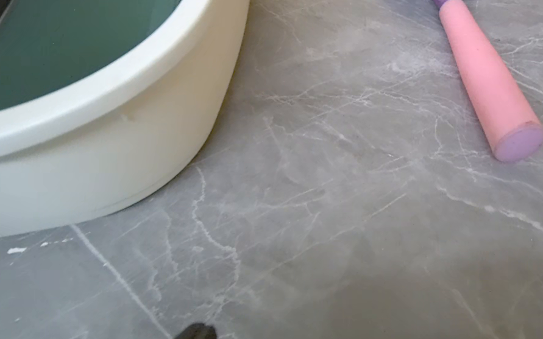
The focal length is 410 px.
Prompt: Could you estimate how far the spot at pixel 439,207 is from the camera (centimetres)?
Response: 17.8 centimetres

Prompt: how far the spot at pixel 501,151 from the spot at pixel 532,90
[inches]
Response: 2.3 inches

